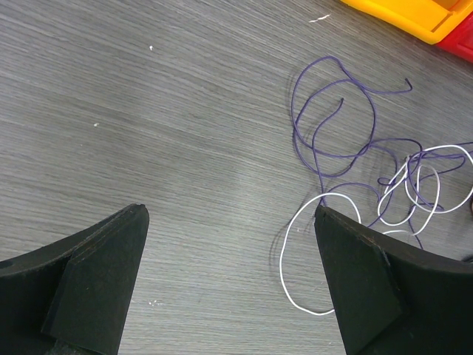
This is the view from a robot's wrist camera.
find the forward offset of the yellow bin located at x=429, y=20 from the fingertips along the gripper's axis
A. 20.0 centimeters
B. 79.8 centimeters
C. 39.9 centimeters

A

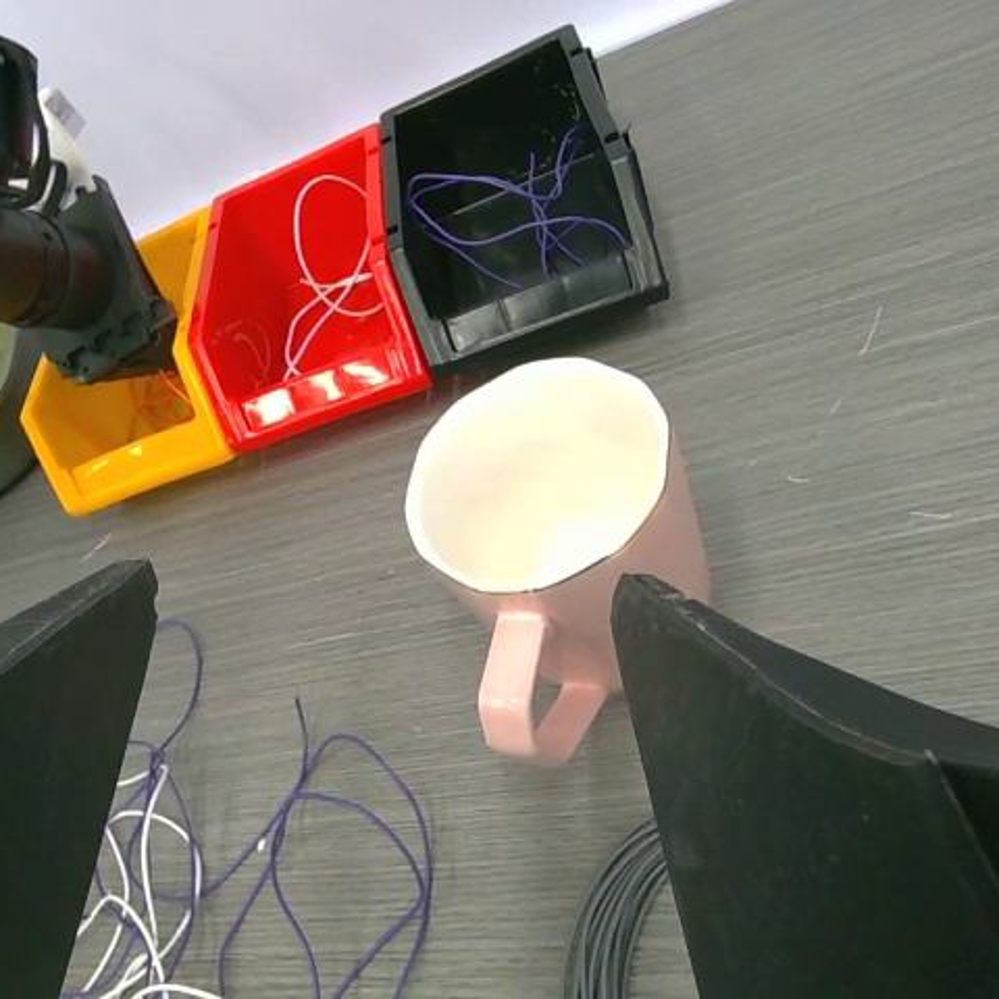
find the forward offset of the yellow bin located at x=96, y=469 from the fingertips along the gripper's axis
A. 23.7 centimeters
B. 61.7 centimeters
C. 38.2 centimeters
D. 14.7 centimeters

A

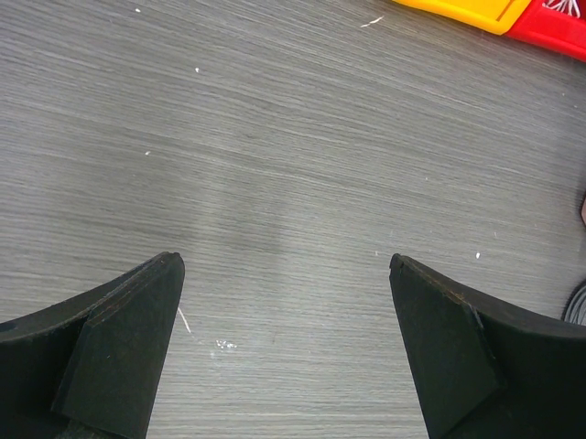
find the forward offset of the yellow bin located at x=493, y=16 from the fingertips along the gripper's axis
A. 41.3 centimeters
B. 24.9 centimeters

B

